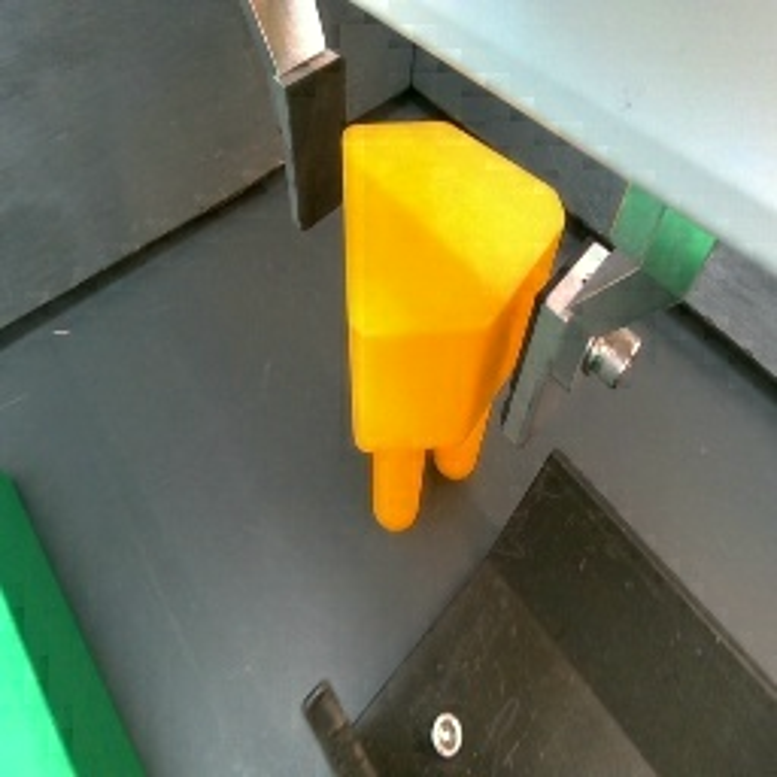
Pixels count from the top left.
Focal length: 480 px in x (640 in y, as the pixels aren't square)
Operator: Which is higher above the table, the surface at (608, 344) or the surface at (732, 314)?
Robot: the surface at (608, 344)
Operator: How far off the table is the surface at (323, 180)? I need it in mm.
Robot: 82 mm
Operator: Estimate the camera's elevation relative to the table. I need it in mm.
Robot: 181 mm
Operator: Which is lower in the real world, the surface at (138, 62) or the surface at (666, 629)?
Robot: the surface at (666, 629)
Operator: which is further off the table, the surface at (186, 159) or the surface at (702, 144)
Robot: the surface at (702, 144)
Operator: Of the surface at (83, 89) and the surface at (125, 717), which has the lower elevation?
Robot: the surface at (125, 717)
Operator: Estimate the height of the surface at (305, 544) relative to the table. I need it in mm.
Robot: 0 mm
